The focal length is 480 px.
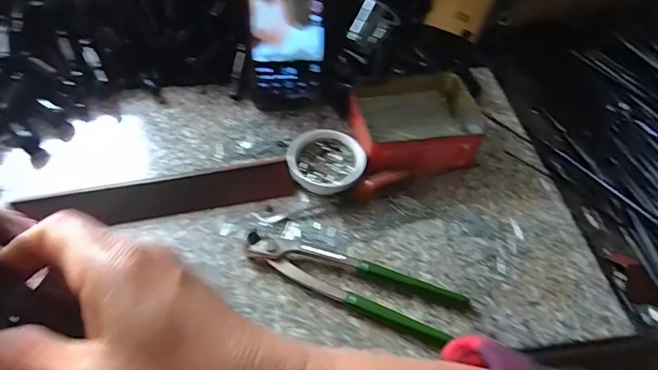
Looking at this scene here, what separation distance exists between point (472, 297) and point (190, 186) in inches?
10.99

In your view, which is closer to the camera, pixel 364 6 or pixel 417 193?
pixel 417 193

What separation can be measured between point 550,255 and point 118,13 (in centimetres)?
52.0

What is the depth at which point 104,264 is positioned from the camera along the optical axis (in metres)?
0.170

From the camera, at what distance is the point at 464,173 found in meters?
0.523

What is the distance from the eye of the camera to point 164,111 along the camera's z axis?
551mm

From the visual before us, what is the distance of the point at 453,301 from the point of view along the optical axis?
42.1 centimetres

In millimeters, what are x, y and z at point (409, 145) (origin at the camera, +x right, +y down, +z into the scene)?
(81, -40, 493)

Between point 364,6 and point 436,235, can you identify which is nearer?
point 436,235

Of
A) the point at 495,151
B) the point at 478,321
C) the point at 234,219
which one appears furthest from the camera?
the point at 495,151

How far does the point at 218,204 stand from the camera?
0.474m

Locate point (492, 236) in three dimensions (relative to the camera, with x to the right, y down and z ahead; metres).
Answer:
(0.156, 0.049, 0.471)

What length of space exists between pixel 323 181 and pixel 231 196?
9.2cm

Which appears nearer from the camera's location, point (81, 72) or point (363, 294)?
point (363, 294)

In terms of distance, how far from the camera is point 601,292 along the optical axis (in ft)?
1.448

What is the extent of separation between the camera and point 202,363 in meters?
0.159

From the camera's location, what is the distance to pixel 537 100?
630 mm

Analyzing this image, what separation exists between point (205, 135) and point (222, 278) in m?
0.185

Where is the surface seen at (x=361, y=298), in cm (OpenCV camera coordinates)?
(2.7, 9.6, 41.2)

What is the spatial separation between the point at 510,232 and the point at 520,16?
37.3 cm

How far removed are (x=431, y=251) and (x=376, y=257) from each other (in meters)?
0.052

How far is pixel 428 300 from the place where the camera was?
42.7 cm

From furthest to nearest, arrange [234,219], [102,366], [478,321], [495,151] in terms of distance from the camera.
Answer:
[495,151] → [234,219] → [478,321] → [102,366]
